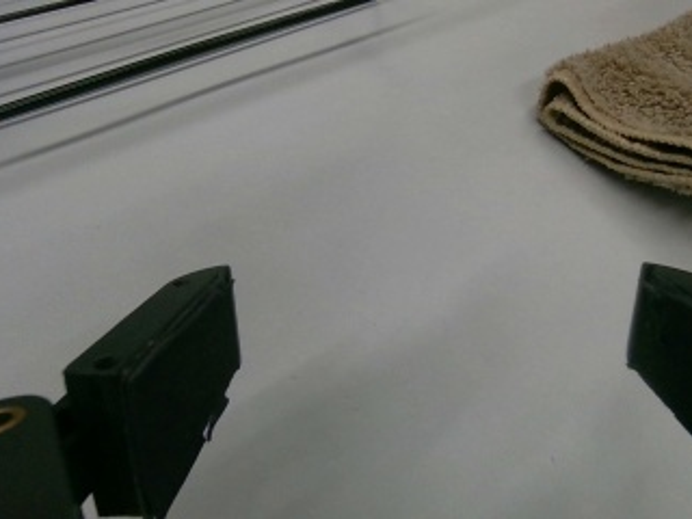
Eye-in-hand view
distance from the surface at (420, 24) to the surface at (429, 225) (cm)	12.8
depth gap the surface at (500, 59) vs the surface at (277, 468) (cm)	9.9
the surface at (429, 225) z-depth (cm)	16.3
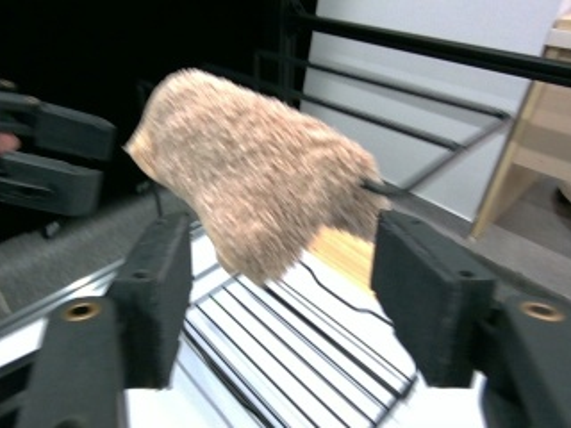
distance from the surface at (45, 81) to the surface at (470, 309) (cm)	127.1
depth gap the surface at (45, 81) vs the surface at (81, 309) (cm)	97.7
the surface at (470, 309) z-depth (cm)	7.6
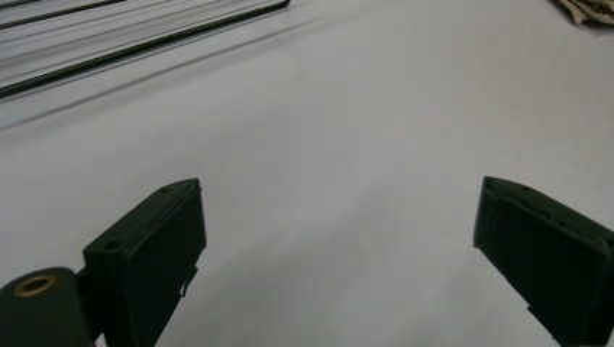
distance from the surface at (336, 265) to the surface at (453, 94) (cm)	14.0
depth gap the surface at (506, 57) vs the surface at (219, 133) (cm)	6.3
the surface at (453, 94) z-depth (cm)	20.1
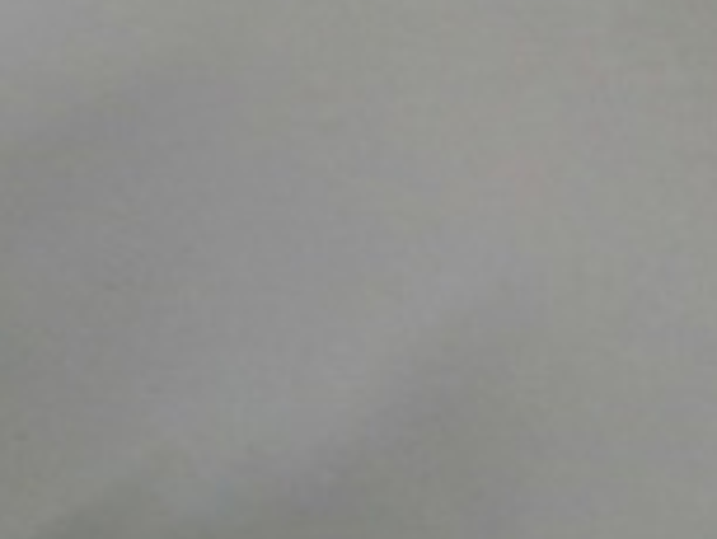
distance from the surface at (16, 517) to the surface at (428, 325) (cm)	6.7
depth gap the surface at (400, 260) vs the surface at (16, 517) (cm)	3.6
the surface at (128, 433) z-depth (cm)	13.9
